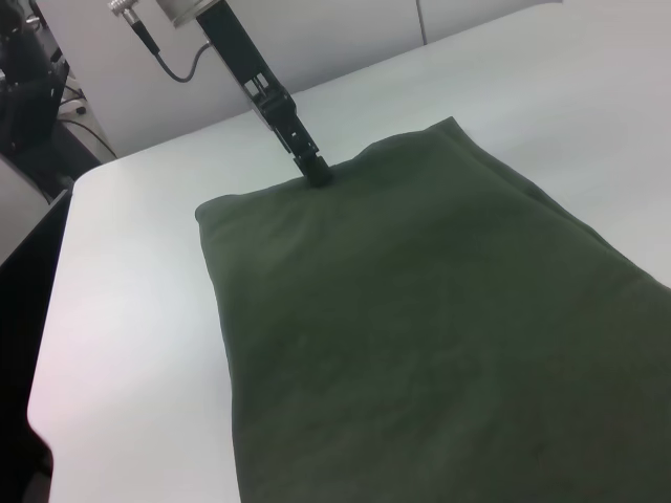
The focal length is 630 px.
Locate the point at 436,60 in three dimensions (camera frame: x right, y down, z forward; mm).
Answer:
(105, -215, 709)

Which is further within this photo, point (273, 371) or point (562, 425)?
point (273, 371)

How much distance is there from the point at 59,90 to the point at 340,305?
3.817 feet

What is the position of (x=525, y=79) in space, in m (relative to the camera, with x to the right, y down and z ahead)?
(0.174, -0.165, 0.606)

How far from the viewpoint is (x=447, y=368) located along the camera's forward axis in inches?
12.95

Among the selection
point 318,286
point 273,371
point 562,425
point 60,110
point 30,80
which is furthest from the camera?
point 60,110

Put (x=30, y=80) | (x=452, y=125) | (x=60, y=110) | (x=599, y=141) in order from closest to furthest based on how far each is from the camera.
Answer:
(x=599, y=141) < (x=452, y=125) < (x=30, y=80) < (x=60, y=110)

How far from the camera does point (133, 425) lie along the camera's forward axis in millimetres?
370

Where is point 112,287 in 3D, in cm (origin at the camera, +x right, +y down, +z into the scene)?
(-18.0, 2.7, 50.1)

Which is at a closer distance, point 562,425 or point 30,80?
point 562,425

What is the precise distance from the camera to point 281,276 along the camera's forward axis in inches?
16.84

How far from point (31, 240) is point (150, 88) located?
0.718 ft

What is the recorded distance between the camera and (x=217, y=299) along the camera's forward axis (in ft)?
1.418

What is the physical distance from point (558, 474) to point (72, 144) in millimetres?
1543

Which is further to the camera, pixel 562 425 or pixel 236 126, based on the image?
pixel 236 126

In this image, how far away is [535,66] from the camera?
623 millimetres

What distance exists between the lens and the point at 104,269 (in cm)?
52.8

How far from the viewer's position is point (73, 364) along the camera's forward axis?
0.435m

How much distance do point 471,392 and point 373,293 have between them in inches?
3.89

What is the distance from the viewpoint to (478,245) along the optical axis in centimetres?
40.4

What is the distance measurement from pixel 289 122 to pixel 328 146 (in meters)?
0.125

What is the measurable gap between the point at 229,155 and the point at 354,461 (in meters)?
0.422

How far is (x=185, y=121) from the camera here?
0.762 metres
